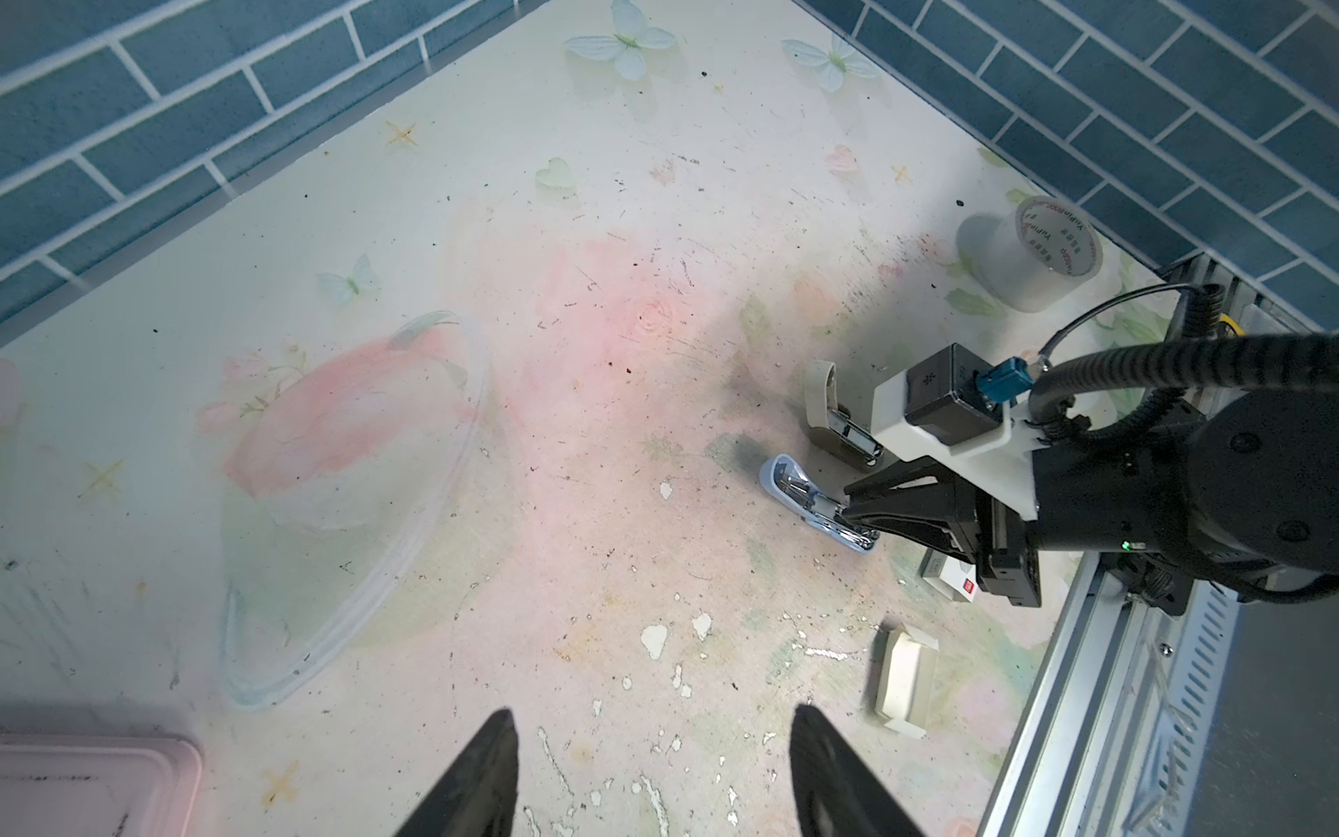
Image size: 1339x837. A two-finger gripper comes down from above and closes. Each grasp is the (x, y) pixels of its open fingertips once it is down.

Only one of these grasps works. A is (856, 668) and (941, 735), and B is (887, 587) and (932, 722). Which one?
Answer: A

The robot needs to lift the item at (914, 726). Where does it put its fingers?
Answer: [[869, 660], [938, 700]]

